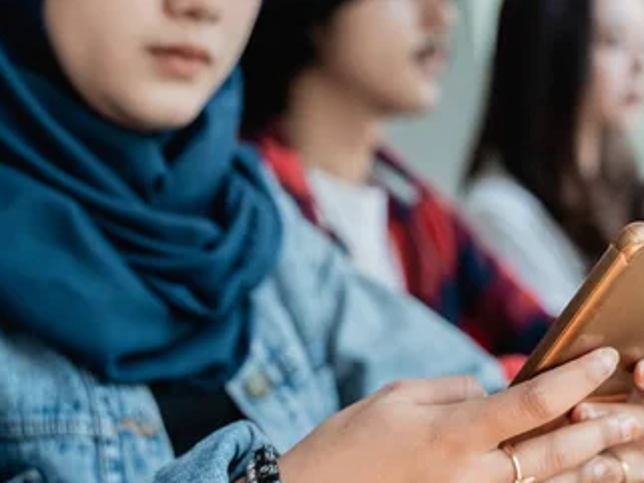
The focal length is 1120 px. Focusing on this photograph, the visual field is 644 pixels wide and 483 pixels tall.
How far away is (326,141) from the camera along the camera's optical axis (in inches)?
54.5

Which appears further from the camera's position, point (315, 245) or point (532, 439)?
point (315, 245)

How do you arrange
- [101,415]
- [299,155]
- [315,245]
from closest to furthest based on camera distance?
[101,415], [315,245], [299,155]

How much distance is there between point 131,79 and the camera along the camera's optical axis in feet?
2.54

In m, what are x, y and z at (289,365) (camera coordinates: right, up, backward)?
(-0.02, -0.09, -0.85)

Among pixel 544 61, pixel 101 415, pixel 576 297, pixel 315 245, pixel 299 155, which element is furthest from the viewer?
pixel 544 61

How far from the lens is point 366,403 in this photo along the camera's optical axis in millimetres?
539

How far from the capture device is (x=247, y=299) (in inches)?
34.2

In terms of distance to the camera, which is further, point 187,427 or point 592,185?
point 592,185

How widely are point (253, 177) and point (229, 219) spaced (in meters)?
0.09

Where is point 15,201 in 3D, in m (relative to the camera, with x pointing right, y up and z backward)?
(-0.19, 0.02, -0.73)

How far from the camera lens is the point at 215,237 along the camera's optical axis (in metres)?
0.85

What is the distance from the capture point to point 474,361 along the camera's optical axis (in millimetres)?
928

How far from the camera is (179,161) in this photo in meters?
0.85

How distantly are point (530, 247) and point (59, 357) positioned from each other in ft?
3.09

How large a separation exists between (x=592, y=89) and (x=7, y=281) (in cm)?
116

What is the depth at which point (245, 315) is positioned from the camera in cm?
86

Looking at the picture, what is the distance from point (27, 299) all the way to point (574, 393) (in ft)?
1.16

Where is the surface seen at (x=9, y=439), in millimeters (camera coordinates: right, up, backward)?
(-189, -121, -700)

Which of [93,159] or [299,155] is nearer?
[93,159]

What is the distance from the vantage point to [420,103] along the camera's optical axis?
139 centimetres

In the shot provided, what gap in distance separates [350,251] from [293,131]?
0.65 feet

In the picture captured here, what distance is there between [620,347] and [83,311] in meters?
0.33
